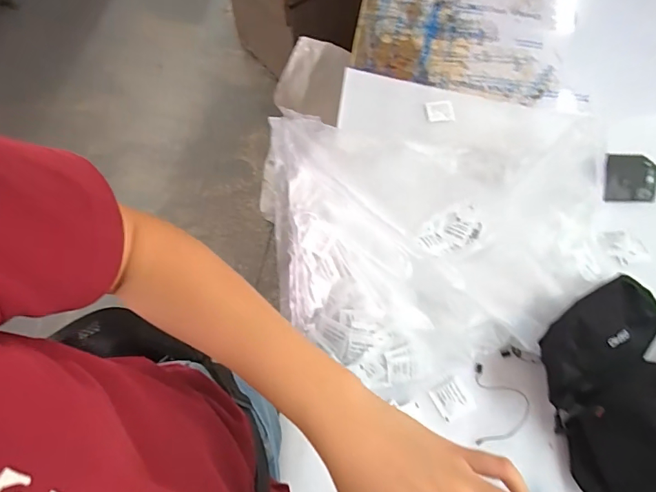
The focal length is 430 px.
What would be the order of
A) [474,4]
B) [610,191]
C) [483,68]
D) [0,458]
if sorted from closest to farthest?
1. [0,458]
2. [610,191]
3. [483,68]
4. [474,4]

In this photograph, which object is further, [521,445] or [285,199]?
[285,199]

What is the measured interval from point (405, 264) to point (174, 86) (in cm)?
165.0

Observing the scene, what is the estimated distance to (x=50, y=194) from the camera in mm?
217

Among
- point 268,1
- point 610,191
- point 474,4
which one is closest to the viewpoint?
point 610,191

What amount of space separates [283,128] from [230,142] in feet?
3.501

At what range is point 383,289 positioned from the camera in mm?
482

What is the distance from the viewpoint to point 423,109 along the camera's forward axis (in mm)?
691

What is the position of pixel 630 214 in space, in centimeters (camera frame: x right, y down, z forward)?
(43.8, -4.5, 62.1)

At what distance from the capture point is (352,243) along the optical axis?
0.491 meters

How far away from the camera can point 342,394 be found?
0.874 feet

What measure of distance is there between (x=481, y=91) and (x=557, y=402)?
50.9cm

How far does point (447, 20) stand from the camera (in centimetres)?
80.3

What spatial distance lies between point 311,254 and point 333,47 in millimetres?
809

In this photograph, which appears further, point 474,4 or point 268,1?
point 268,1

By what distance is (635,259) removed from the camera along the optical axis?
1.932ft

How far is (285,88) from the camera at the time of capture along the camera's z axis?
3.620ft

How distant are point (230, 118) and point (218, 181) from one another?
1.131 feet

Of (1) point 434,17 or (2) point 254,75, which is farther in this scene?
(2) point 254,75

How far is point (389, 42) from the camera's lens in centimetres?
77.2

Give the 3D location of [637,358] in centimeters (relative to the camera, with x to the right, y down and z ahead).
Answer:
(36.1, 13.1, 50.0)

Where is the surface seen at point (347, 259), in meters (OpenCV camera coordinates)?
(0.022, 0.016, 0.500)

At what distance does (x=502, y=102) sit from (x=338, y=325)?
48.7 cm
